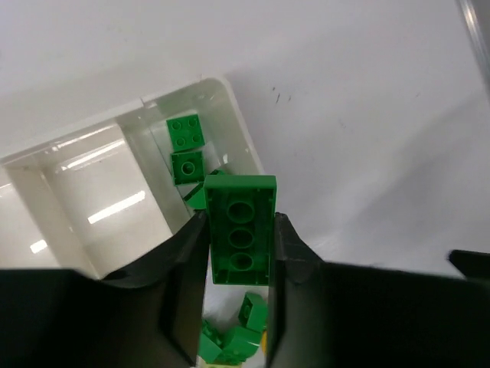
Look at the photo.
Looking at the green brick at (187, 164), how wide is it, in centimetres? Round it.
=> 3 cm
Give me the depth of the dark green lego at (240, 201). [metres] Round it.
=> 0.13 m
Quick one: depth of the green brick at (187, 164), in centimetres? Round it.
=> 29 cm
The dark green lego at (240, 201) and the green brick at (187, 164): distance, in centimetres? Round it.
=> 17 cm
